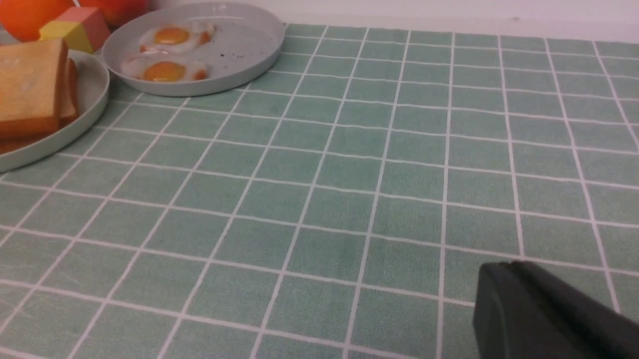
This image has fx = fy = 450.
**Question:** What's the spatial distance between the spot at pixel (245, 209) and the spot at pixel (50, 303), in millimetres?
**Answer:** 130

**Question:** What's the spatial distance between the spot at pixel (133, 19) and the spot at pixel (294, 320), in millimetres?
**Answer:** 441

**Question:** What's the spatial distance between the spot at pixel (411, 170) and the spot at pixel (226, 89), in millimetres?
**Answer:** 205

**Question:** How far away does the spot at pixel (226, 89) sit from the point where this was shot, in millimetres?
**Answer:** 441

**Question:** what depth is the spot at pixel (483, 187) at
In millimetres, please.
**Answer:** 334

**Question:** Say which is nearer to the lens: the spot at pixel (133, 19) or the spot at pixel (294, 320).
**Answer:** spot at pixel (294, 320)

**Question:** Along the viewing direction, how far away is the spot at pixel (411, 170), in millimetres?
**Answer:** 349

